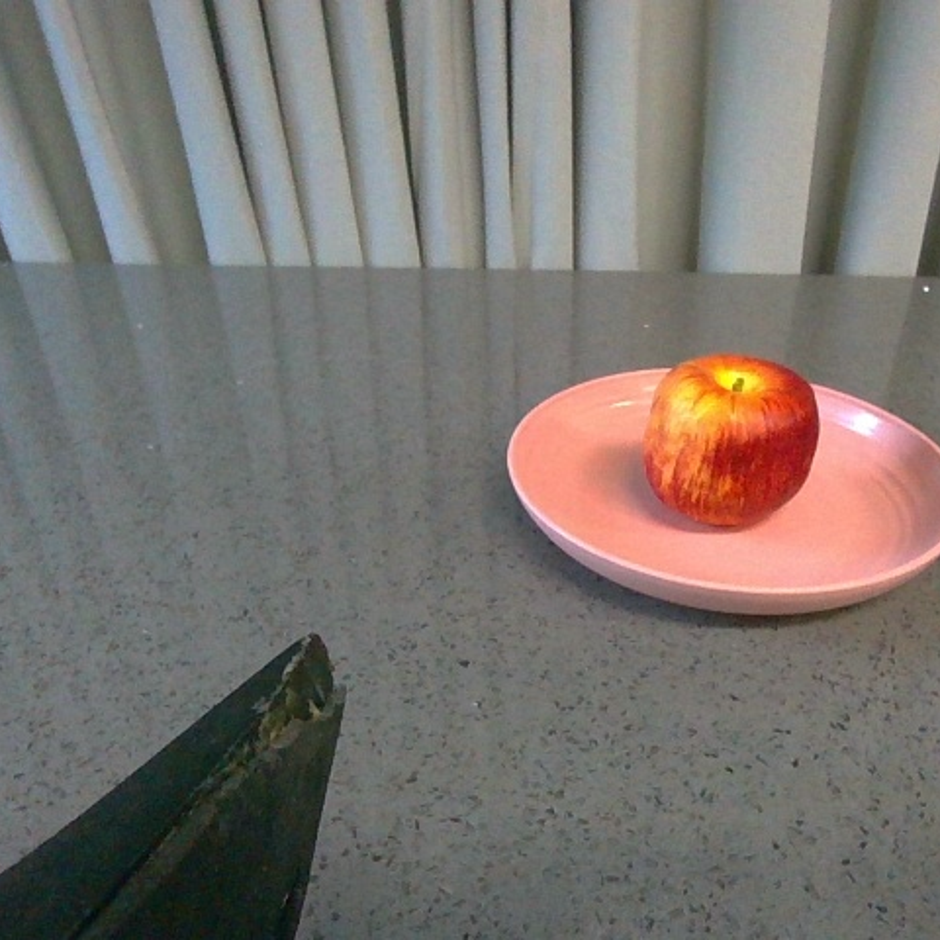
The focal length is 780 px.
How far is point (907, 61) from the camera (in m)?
0.63
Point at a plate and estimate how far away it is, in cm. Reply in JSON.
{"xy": [878, 510], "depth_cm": 34.3}
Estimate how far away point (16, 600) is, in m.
0.29
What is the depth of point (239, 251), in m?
0.71
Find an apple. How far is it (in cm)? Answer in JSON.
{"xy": [735, 420], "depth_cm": 29.5}
